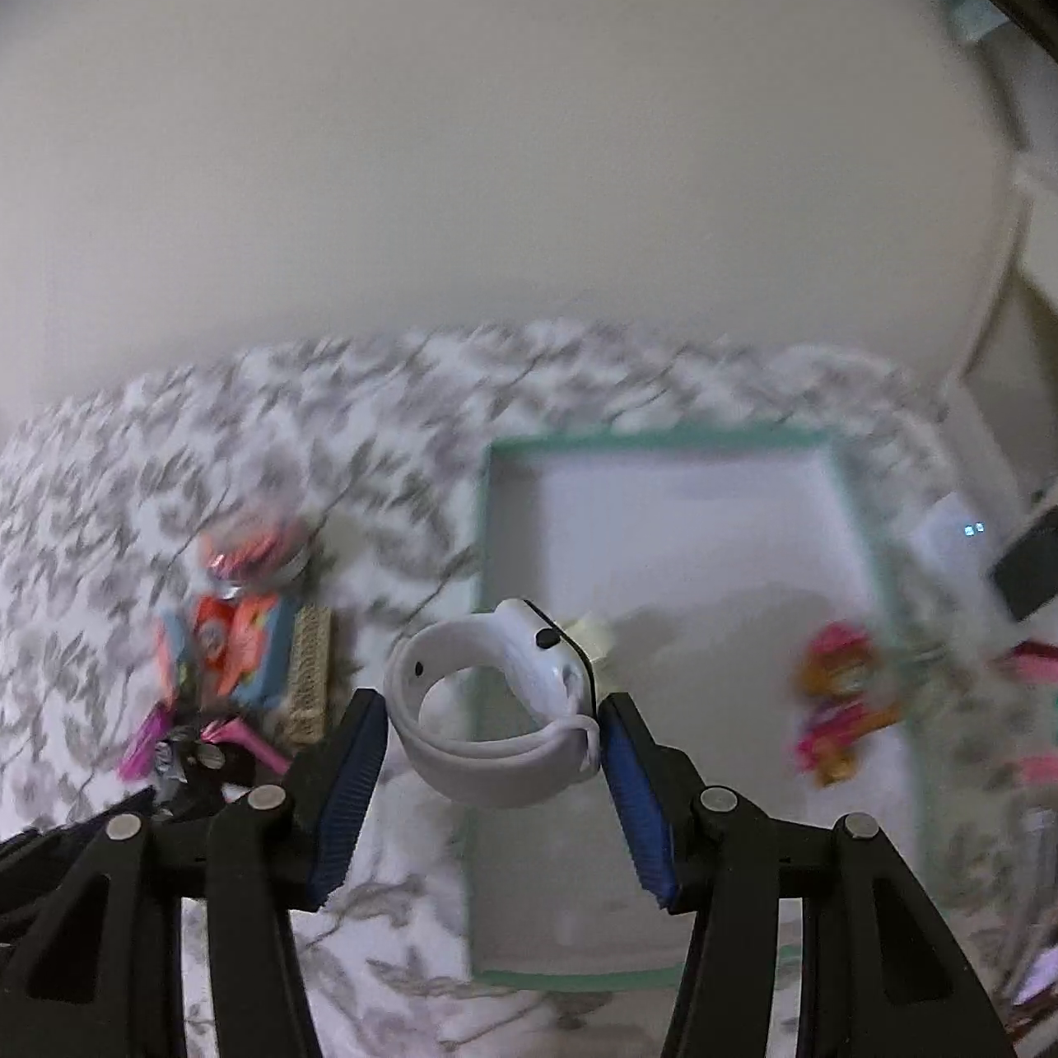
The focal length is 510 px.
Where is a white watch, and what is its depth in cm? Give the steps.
Pixel: (516, 640)
Opposite edges: (402, 741), (592, 677)
Span in pixels = √((592 − 402)² + (741 − 677)²) = 200 px
Actual span ≈ 4.6 cm
Depth = focal length × actual span ÷ span in pixels = 510 × 4.6 ÷ 200 = 11.7 cm
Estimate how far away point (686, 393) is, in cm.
34.1
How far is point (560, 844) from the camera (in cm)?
20.9
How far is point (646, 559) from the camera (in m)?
0.28
